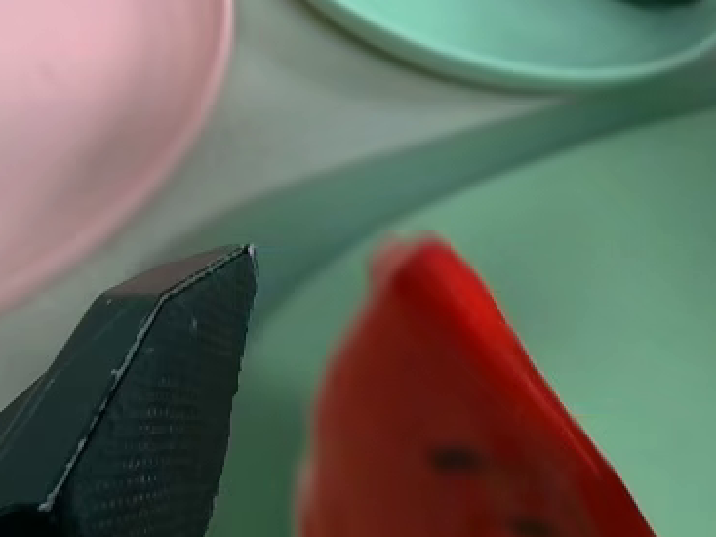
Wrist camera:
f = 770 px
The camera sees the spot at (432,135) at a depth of 21.7cm.
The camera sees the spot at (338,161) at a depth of 20.8cm.
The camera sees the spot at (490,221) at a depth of 20.7cm.
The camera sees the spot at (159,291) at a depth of 8.0cm.
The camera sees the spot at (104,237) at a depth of 18.7cm.
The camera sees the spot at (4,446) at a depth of 6.6cm.
